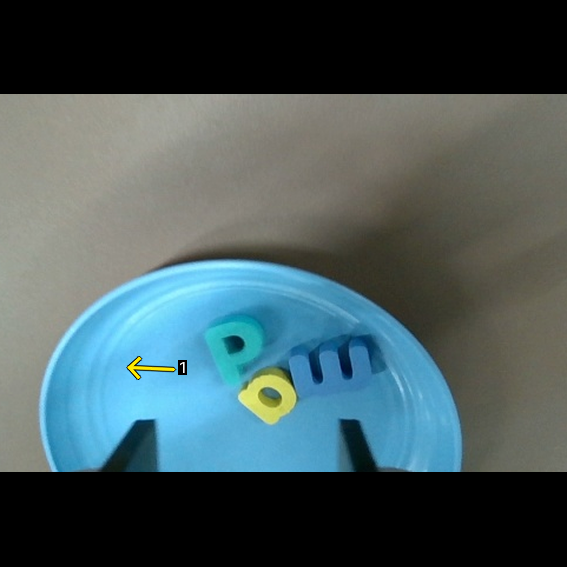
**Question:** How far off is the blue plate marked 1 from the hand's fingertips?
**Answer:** 8.4 centimeters

